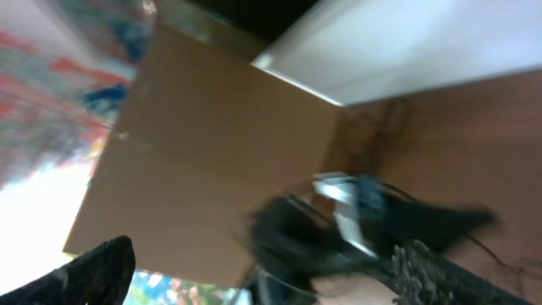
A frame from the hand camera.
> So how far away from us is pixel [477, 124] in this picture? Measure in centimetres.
61.4 centimetres or so.
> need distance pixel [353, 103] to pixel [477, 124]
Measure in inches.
My estimate is 19.1 inches.
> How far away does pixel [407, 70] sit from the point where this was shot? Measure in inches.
It's 27.8 inches away.
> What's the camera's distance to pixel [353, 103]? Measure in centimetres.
106.2 centimetres from the camera.
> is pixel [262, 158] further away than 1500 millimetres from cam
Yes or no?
No.
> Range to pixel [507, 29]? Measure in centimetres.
About 47.4 centimetres.
